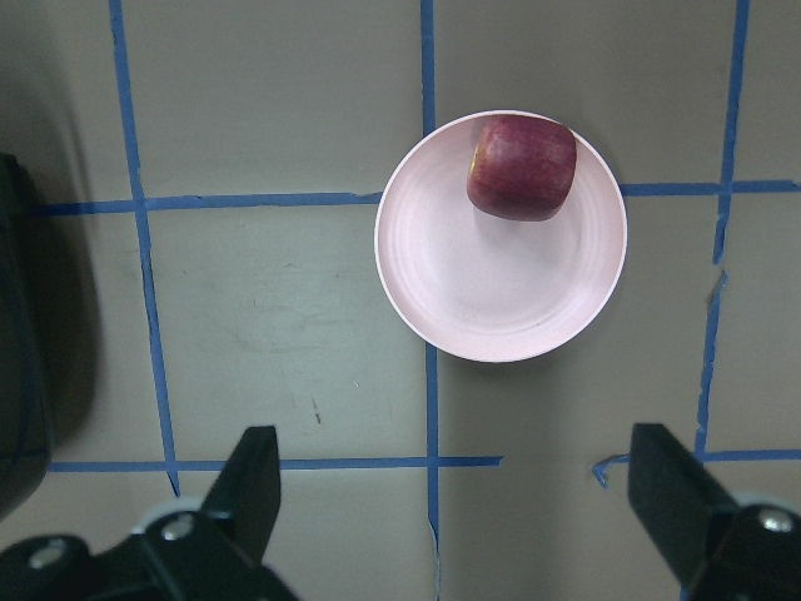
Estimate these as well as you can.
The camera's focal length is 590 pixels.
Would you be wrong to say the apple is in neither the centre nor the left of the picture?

no

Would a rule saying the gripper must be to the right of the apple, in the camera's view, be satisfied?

no

